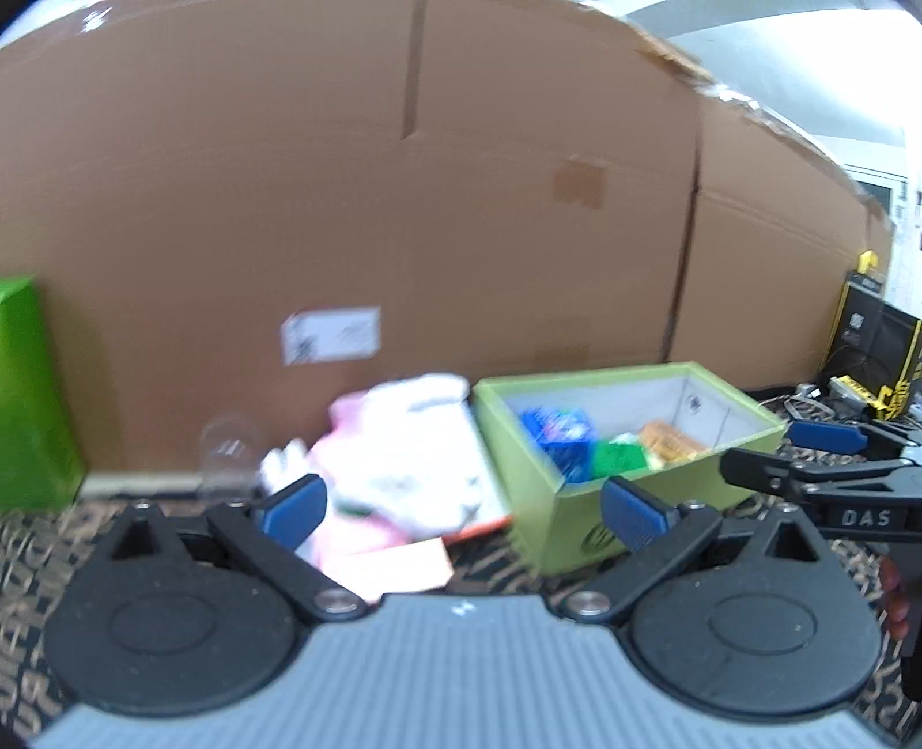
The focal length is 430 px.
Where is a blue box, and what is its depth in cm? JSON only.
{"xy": [565, 435], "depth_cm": 33.4}
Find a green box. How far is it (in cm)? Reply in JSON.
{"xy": [558, 534], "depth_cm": 27.0}
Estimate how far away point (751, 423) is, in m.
0.379
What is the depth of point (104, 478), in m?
0.317
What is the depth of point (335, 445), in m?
0.350
